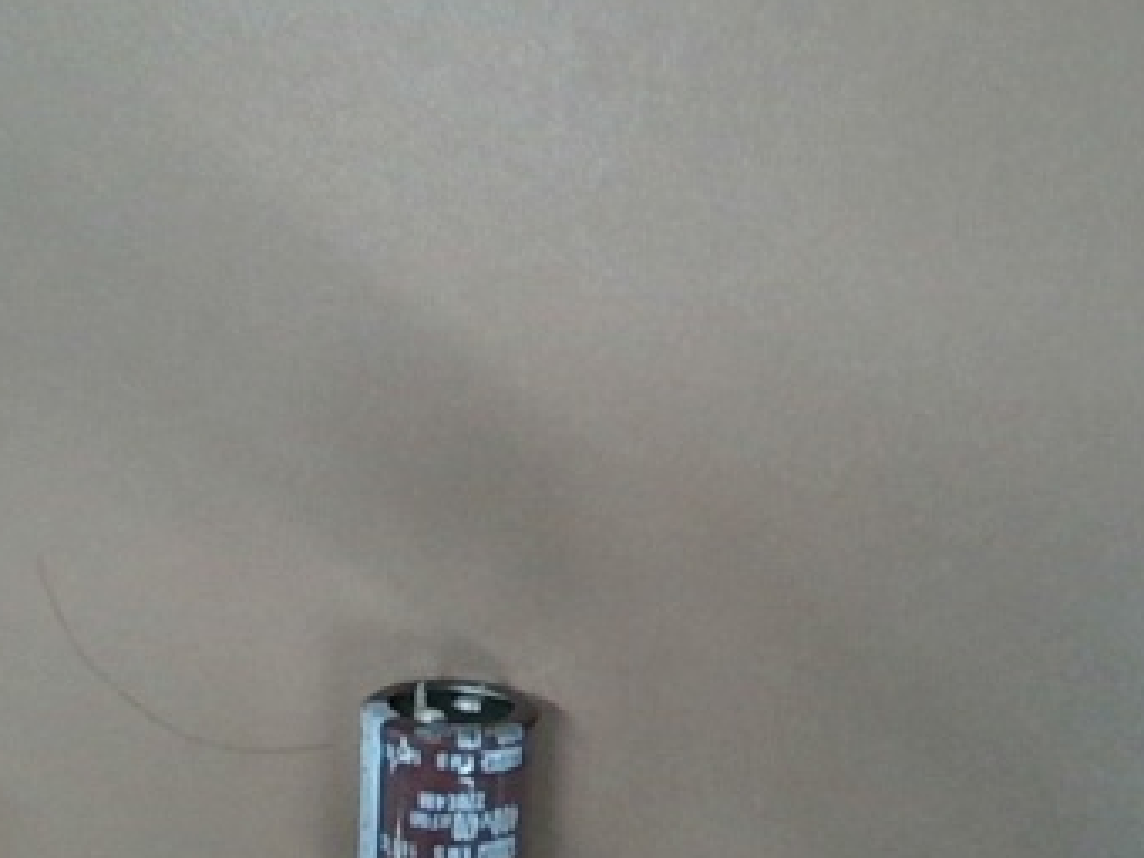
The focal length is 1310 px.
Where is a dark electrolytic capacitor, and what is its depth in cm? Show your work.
Location: (449, 741)
Opposite edges: (362, 832), (524, 835)
Size in the image = sqrt((524 - 362)^2 + (835 - 832)^2) = 162 px
Actual size: about 2.7 cm
Distance = focal length * actual size / size in the image = 1310 * 2.7 / 162 = 21.8 cm
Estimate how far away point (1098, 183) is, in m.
0.20
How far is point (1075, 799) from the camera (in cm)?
22.3
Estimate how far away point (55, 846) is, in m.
0.26
